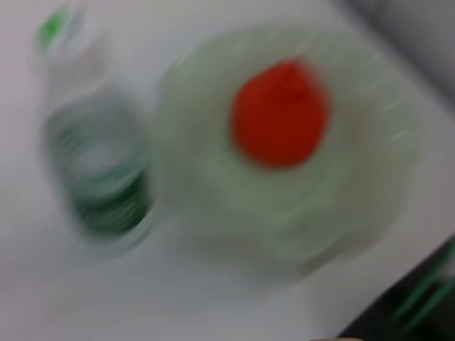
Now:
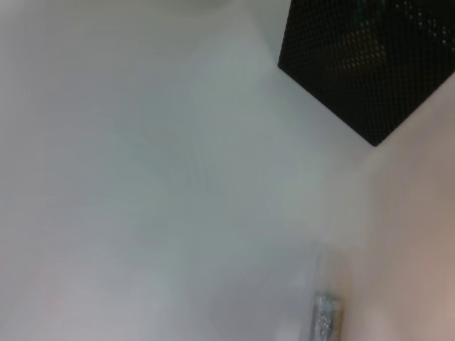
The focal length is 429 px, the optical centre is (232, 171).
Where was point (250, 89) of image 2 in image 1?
out of view
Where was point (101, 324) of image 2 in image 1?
out of view
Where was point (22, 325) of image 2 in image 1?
out of view
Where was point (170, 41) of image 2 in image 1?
[245, 309]
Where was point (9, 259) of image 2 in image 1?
out of view
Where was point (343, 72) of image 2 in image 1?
out of view
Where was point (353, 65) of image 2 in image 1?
out of view
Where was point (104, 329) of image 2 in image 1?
out of view
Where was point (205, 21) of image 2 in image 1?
[273, 296]
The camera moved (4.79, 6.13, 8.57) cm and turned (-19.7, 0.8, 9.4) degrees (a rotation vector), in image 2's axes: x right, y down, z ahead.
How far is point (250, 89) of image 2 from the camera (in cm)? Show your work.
Same point in image 1: out of view, so can't triangulate
Depth by eye ≈ 24.1 cm
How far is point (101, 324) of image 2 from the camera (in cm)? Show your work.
Same point in image 1: out of view, so can't triangulate
Depth by eye ≈ 20.8 cm
